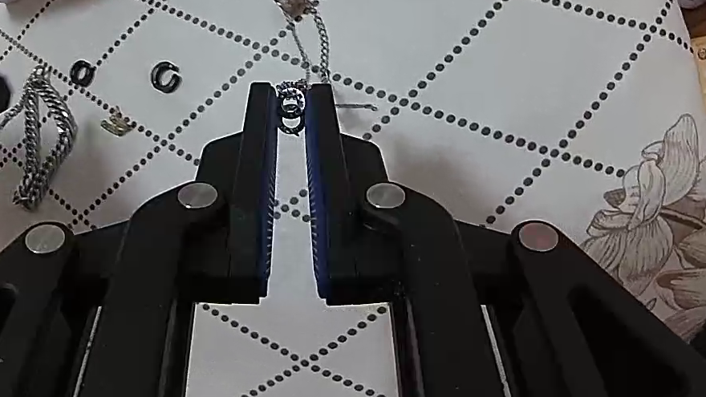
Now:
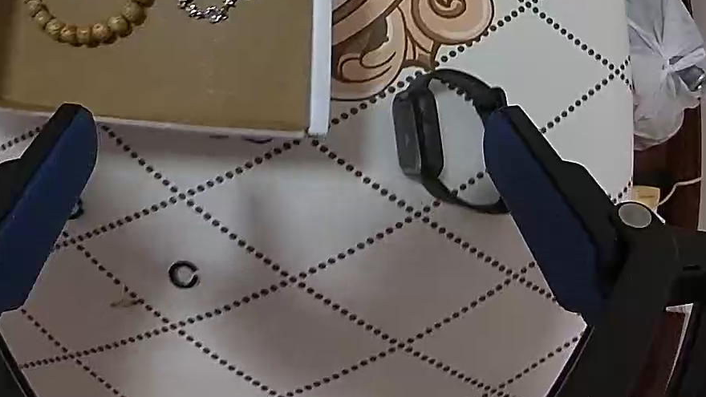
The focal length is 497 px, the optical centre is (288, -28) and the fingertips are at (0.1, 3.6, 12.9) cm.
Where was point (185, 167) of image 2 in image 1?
out of view
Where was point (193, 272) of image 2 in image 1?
[174, 72]
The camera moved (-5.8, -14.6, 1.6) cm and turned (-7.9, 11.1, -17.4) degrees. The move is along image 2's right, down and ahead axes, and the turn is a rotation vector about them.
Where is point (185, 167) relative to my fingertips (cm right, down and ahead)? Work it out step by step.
In image 1: out of view, so can't triangulate
Depth by eye ≈ 21.2 cm
Right of the camera ≈ -4.7 cm
Down from the camera ≈ 9.0 cm
From the fingertips = (right, down, depth) - fingertips = (-4.7, 9.0, 21.2) - (0.1, 3.6, 12.9) = (-4.8, 5.4, 8.3) cm
If I closed now, would that point be between the fingertips? no
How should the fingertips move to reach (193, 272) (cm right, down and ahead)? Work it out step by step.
In image 1: (174, 72)
Lens distortion: too large to triangulate
Depth by eye ≈ 19.5 cm
Right of the camera ≈ -4.4 cm
Down from the camera ≈ 13.8 cm
From the fingertips = (right, down, depth) - fingertips = (-4.4, 13.8, 19.5) - (0.1, 3.6, 12.9) = (-4.5, 10.2, 6.6) cm
If I closed now, would that point be between the fingertips? no
